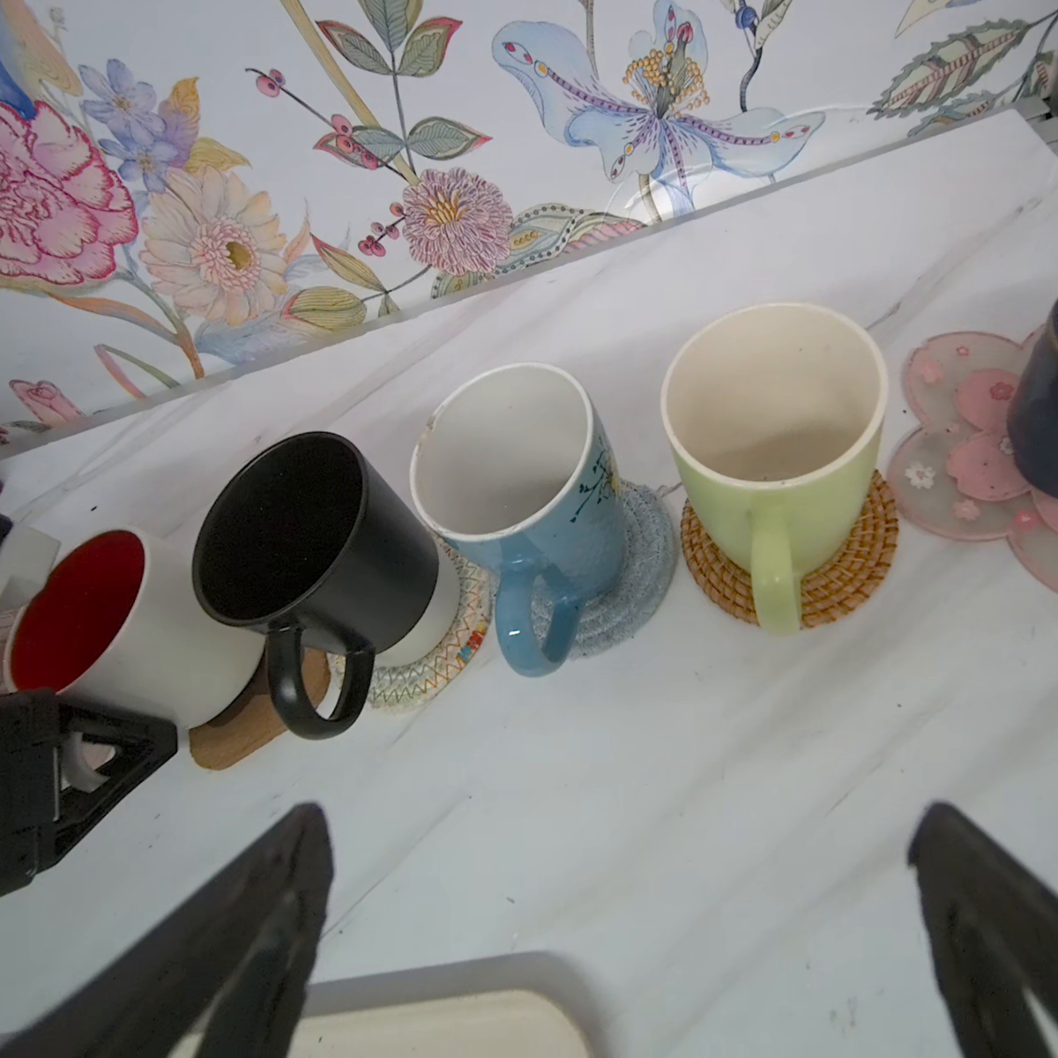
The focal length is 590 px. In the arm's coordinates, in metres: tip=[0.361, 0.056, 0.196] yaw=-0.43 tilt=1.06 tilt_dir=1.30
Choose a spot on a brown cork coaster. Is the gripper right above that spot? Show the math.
Brown cork coaster: at (229, 738)
Going straight down, the gripper lands at: (734, 878)
Error right in the picture ~ -0.277 m
Error up in the picture ~ 0.070 m
Picture right, in the arm's axes = (cos(yaw), sin(yaw)) = (cos(-0.43), sin(-0.43)) = (0.909, -0.417)
Picture up, in the arm's axes = (-sin(yaw), cos(yaw)) = (0.417, 0.909)
Move = error right * picture right + error up * picture up = -0.277 * (0.909, -0.417) + 0.070 * (0.417, 0.909) = (-0.223, 0.179) m
Target = tip + move = (0.361, 0.056) + (-0.223, 0.179) = (0.138, 0.235) m
Length of the move = sqrt((-0.223)**2 + 0.179**2) = 0.286 m
Lined up (within 0.02 m)? 0.286 >= 0.02, so no
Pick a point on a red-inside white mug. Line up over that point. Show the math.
Red-inside white mug: at (159, 632)
Going straight down, the gripper lands at: (734, 878)
Error right in the picture ~ -0.260 m
Error up in the picture ~ 0.100 m
Picture right, in the arm's axes = (cos(yaw), sin(yaw)) = (cos(-0.43), sin(-0.43)) = (0.909, -0.417)
Picture up, in the arm's axes = (-sin(yaw), cos(yaw)) = (0.417, 0.909)
Move = error right * picture right + error up * picture up = -0.260 * (0.909, -0.417) + 0.100 * (0.417, 0.909) = (-0.195, 0.199) m
Target = tip + move = (0.361, 0.056) + (-0.195, 0.199) = (0.166, 0.255) m
Length of the move = sqrt((-0.195)**2 + 0.199**2) = 0.279 m
Already lined up (within 0.02 m)? 0.279 >= 0.02, so no
